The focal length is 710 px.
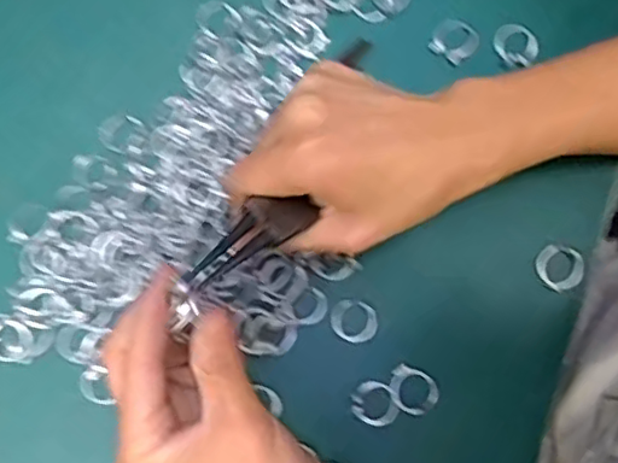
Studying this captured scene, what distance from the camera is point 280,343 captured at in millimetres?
372

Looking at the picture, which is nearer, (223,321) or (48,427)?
(223,321)

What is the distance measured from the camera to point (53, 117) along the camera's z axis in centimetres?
40.1

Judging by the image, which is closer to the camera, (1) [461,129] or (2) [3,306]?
(1) [461,129]

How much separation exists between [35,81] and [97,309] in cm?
13.4

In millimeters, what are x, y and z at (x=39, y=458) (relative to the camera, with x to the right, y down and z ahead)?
(-136, 115, 367)

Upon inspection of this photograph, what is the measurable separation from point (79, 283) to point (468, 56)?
24.5cm

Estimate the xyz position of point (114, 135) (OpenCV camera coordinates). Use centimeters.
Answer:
(-10.7, -5.3, 39.7)

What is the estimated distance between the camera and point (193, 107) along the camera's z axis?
39.4cm

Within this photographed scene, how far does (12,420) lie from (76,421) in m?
0.033

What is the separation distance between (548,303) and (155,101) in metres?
0.242

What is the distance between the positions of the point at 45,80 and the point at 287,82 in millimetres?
136

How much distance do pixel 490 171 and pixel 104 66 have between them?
226mm

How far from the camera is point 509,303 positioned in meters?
0.388

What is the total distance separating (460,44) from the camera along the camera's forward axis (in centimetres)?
39.9

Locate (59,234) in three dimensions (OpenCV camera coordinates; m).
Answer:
(-0.132, 0.002, 0.384)

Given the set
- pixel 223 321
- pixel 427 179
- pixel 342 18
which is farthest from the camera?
pixel 342 18

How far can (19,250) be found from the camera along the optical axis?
385 millimetres

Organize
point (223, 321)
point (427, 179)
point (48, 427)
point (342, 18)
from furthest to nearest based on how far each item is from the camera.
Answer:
point (342, 18) → point (48, 427) → point (427, 179) → point (223, 321)

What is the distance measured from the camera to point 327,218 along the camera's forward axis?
30.7cm

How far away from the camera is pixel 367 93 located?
30.3cm

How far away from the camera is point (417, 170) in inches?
11.71

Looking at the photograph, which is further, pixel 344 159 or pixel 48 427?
pixel 48 427
